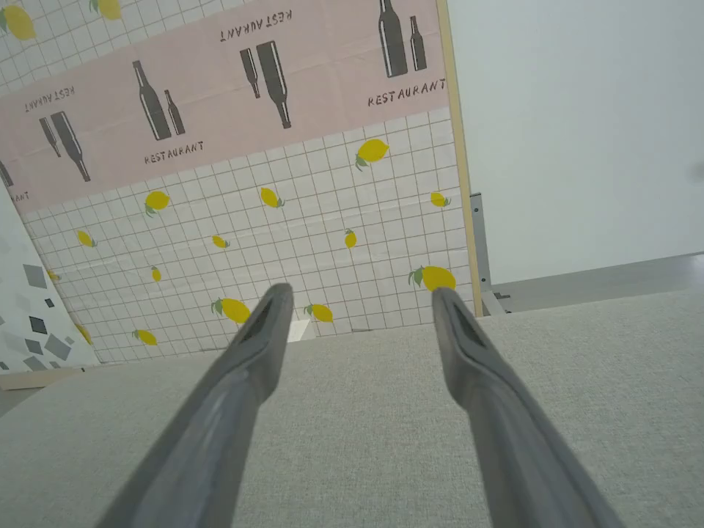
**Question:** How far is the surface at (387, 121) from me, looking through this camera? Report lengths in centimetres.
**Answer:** Depth: 82.2 centimetres.

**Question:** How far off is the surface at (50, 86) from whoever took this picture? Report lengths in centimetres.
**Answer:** I'd estimate 89.2 centimetres.

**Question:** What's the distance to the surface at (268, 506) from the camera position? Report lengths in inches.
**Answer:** The depth is 10.1 inches.

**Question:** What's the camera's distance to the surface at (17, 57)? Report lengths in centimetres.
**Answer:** I'd say 87.5 centimetres.

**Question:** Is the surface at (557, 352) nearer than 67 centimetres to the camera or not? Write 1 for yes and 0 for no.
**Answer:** 1

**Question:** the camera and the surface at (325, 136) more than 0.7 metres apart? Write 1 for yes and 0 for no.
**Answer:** 1

